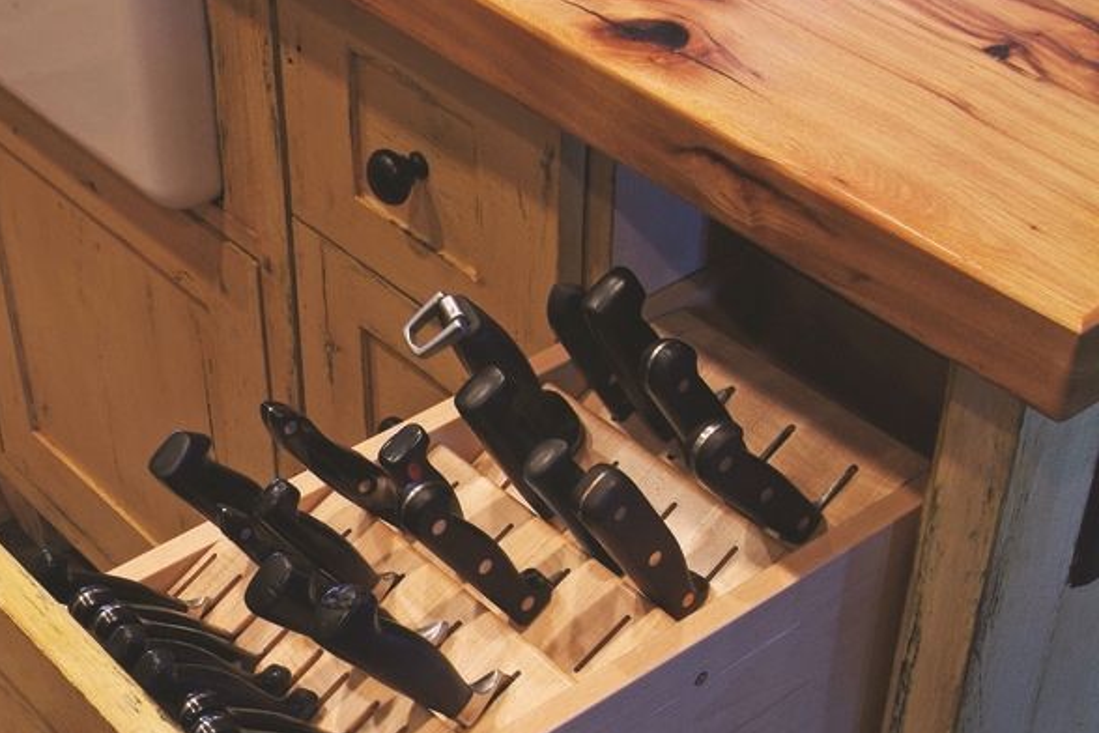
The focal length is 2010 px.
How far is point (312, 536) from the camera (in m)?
0.890
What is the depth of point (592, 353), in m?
0.938
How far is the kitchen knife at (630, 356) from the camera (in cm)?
89.9
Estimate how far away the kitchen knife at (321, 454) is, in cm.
91.4
